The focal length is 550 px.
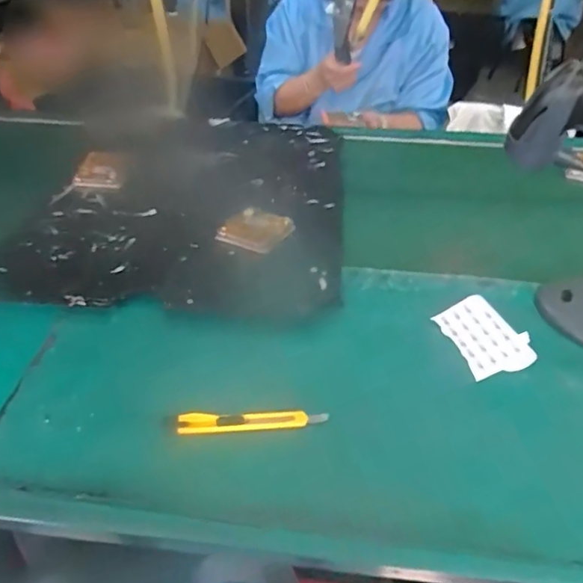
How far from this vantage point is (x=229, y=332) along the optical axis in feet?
1.875

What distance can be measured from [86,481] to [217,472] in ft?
0.350

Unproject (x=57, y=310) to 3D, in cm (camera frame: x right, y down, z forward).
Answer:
(-25.7, 2.0, 58.9)

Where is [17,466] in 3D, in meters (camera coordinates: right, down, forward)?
(-0.231, 0.147, 0.455)

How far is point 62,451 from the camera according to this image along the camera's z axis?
18.34 inches

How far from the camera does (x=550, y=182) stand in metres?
0.863

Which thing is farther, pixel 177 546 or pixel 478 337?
pixel 478 337

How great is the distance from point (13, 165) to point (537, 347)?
91.9cm

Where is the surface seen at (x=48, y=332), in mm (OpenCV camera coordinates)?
(-257, 42, 567)

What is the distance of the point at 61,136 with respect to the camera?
1016 millimetres

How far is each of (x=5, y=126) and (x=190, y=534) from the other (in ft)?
3.024

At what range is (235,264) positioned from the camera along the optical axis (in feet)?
2.191

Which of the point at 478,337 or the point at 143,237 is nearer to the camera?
the point at 478,337

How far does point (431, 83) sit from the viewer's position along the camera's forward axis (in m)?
1.343

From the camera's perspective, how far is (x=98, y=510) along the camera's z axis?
1.401 ft

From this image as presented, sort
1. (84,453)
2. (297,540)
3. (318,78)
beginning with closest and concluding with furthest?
(297,540) → (84,453) → (318,78)

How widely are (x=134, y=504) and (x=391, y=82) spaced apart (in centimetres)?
119.5

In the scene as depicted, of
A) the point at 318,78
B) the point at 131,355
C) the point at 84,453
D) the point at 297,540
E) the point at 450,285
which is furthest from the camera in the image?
the point at 318,78

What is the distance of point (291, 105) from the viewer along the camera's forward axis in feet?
4.037

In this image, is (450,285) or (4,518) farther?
(450,285)

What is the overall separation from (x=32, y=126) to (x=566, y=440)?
102.5 cm

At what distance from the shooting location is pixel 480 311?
58.7 cm

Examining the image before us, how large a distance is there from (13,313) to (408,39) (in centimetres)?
110.5
